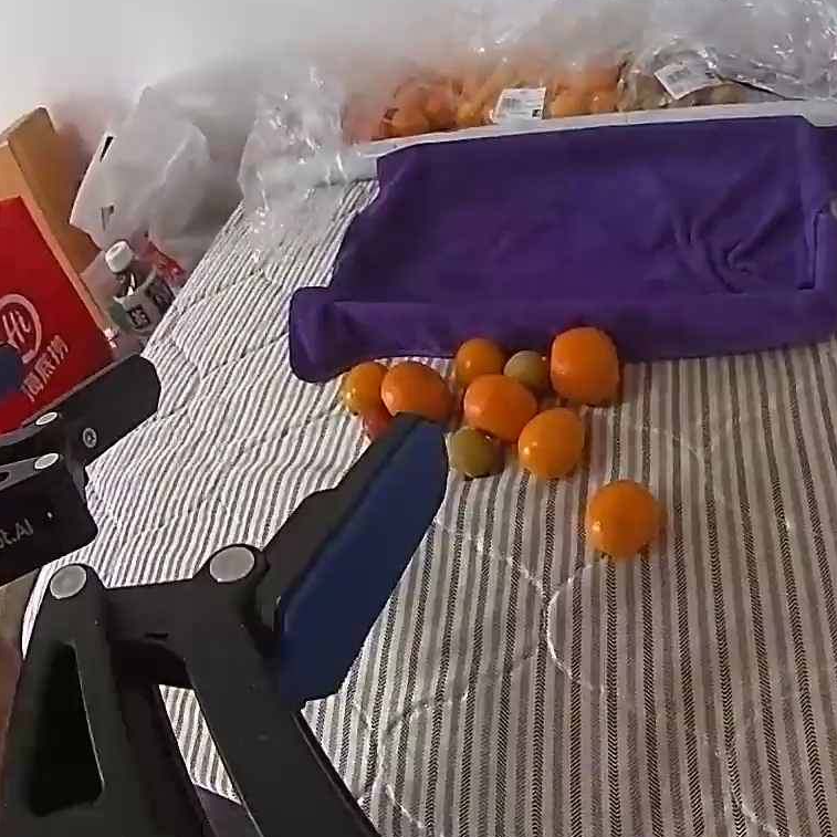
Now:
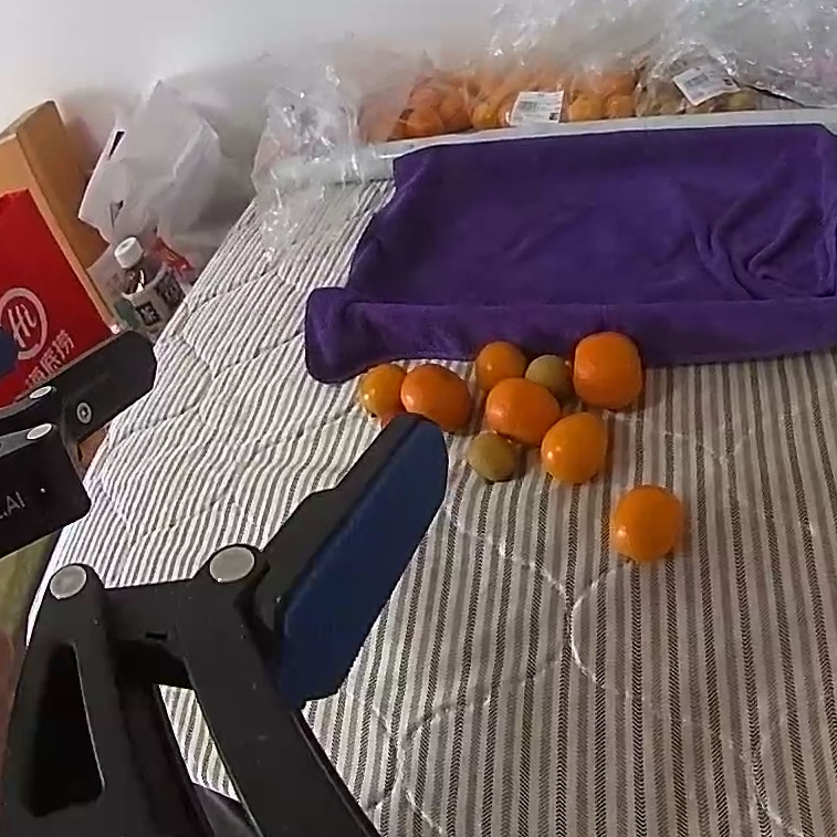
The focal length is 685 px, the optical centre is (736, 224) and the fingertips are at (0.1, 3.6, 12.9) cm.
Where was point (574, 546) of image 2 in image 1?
[551, 542]
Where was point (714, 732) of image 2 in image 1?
[689, 728]
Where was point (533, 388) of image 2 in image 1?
[510, 384]
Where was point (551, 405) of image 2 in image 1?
[528, 401]
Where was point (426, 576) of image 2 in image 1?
[406, 572]
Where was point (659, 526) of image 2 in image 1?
[634, 521]
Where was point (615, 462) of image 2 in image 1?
[592, 457]
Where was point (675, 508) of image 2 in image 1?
[651, 502]
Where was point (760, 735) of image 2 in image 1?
[735, 731]
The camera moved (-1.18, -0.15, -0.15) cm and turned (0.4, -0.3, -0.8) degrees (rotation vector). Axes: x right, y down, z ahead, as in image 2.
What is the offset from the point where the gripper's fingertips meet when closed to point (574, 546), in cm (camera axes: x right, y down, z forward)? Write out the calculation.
Match in image 1: (551, 542)
Lens distortion: too large to triangulate
Depth ≈ 29.6 cm
Right of the camera ≈ -7.8 cm
Down from the camera ≈ 15.5 cm
Offset = (right, down, depth) - fingertips = (-7.8, 15.5, 29.6) - (0.1, 3.6, 12.9) = (-7.9, 11.9, 16.7) cm
Is that point where the fingertips would close? no
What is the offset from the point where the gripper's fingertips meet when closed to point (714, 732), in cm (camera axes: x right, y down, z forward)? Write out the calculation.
Match in image 1: (689, 728)
Lens distortion: too large to triangulate
Depth ≈ 22.1 cm
Right of the camera ≈ -0.9 cm
Down from the camera ≈ 20.6 cm
Offset = (right, down, depth) - fingertips = (-0.9, 20.6, 22.1) - (0.1, 3.6, 12.9) = (-1.0, 17.0, 9.2) cm
Is that point where the fingertips would close? no
